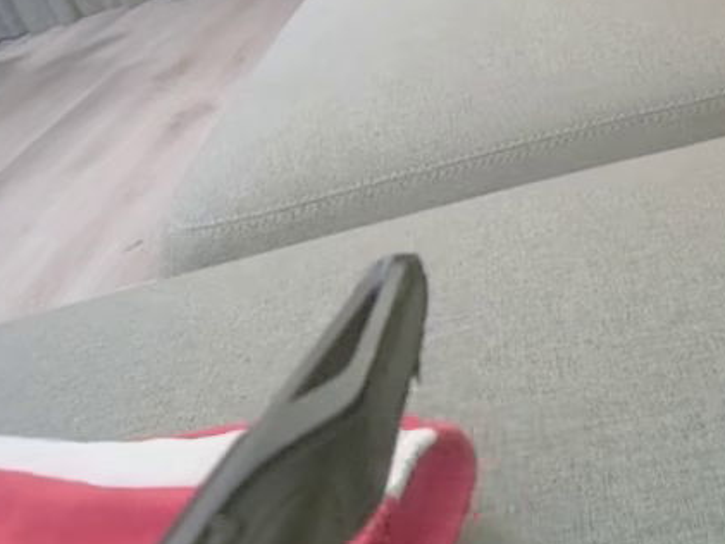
camera to pixel (14, 191) longer than camera to pixel (83, 386)? (Y/N) Y
Compare pixel (489, 126) with pixel (677, 248): which one is closer to the camera? pixel (677, 248)
From this vantage point, how far off is pixel (453, 500) in cm? Number only. 21.5
Quick one: pixel (169, 66) or pixel (322, 398), which is farther out from the camera? pixel (169, 66)
